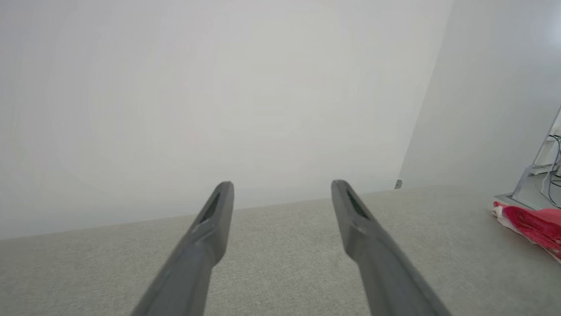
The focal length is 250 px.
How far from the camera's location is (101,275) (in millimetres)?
281

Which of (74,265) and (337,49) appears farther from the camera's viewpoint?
(337,49)

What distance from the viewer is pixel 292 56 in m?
0.457

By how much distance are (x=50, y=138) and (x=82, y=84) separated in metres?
0.108

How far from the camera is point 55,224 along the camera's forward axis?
0.439 meters

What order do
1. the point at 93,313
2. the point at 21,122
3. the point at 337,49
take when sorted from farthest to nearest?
the point at 337,49
the point at 21,122
the point at 93,313

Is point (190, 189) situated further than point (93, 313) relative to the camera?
Yes

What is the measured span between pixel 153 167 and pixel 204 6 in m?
0.292

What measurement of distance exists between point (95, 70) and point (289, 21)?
0.318m

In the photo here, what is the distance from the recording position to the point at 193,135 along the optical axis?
456 millimetres

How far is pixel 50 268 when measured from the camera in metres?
0.288

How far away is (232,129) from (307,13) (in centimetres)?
25.4

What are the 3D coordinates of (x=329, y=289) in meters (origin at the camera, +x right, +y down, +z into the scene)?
(0.054, 0.145, 0.271)

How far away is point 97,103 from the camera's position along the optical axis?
0.377 m

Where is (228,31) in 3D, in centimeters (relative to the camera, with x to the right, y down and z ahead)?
(-8.4, -20.8, 39.6)

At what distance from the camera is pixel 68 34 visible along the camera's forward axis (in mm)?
324

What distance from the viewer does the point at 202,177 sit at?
0.501m
